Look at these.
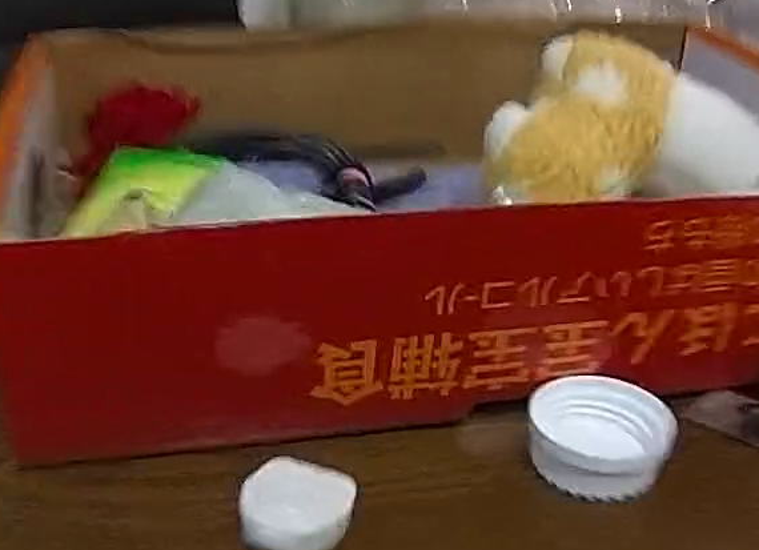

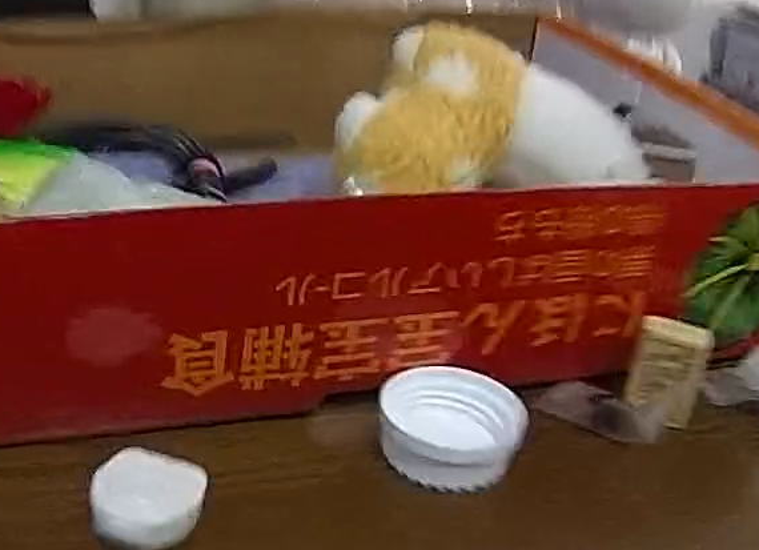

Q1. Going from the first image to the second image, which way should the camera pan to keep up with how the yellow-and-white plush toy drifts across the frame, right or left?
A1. left

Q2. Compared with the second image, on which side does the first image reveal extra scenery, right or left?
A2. left

